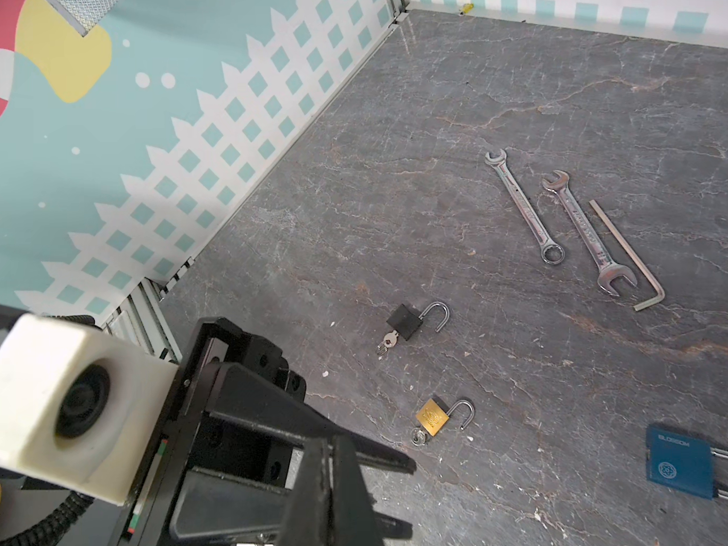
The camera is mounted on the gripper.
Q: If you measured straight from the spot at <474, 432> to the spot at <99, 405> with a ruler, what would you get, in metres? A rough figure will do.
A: About 0.34 m.
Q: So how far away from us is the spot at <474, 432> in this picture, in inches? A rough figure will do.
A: About 14 in.
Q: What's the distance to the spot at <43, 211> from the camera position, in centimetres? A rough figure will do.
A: About 50 cm.
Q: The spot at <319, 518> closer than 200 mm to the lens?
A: Yes.
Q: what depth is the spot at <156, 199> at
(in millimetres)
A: About 604 mm.
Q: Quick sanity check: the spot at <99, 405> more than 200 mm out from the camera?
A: No.
